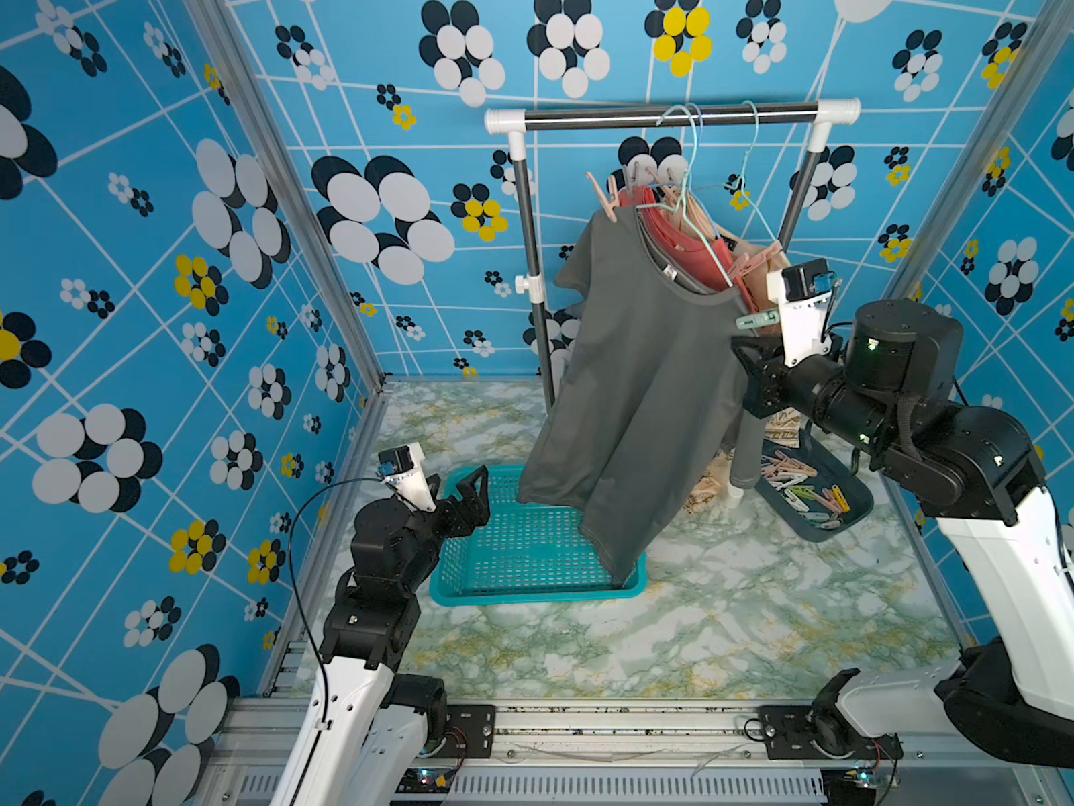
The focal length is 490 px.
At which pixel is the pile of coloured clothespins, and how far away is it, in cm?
(825, 508), 99.9 cm
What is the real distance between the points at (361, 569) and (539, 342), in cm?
53.3
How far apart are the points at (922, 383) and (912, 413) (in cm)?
2.3
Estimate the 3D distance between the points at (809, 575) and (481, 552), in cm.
61.3
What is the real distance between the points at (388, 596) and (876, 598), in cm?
82.7
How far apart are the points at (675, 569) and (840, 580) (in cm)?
29.9
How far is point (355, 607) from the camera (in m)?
0.531
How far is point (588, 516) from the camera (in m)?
0.917
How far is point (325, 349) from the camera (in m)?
1.056
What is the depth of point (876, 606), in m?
0.876
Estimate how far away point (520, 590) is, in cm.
89.9
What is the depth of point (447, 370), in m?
1.255
